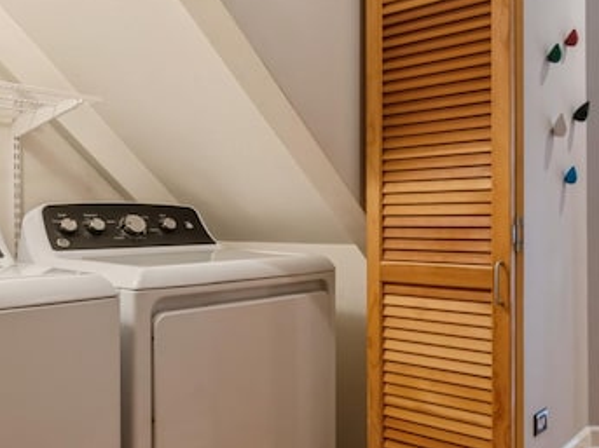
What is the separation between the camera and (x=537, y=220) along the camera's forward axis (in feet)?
7.48

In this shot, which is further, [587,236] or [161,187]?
[587,236]

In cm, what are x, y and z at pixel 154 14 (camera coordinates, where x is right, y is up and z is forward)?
(-35, 51, 150)

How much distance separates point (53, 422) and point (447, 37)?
1244mm

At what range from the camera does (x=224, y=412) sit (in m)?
1.47

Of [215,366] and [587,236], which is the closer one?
[215,366]

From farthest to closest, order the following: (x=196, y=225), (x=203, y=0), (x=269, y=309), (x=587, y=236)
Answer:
1. (x=587, y=236)
2. (x=196, y=225)
3. (x=269, y=309)
4. (x=203, y=0)

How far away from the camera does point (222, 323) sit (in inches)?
58.1

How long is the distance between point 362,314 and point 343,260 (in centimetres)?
20

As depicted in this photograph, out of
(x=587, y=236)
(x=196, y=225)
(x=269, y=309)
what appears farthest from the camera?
(x=587, y=236)

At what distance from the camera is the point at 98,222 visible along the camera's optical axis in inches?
70.5

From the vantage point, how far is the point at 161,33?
1556mm

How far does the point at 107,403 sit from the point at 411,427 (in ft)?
2.59

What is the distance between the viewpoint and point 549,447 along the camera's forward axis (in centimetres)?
238

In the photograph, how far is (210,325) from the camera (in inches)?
57.0

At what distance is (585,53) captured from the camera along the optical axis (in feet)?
9.09

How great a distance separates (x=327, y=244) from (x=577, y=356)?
130 centimetres

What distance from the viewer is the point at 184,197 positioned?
231cm

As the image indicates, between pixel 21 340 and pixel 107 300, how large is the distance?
0.19 metres

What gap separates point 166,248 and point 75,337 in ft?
2.29

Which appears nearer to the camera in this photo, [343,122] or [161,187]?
[343,122]

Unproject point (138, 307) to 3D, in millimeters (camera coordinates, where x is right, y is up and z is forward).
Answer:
(-346, -180, 1328)

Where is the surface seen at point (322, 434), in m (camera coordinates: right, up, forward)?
(0.07, -0.60, 1.76)
